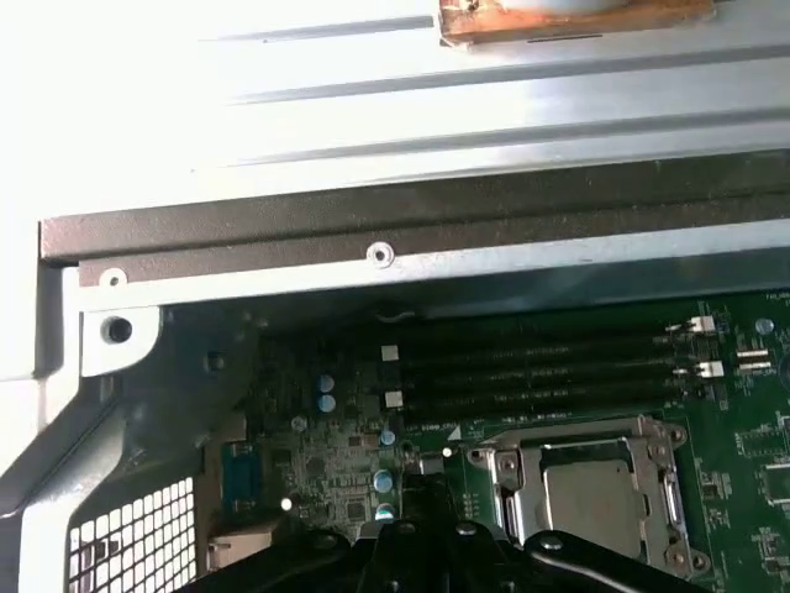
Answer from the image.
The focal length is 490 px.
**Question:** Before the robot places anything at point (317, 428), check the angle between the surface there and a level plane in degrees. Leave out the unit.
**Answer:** 2

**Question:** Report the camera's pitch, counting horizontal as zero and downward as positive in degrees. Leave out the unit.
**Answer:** 81

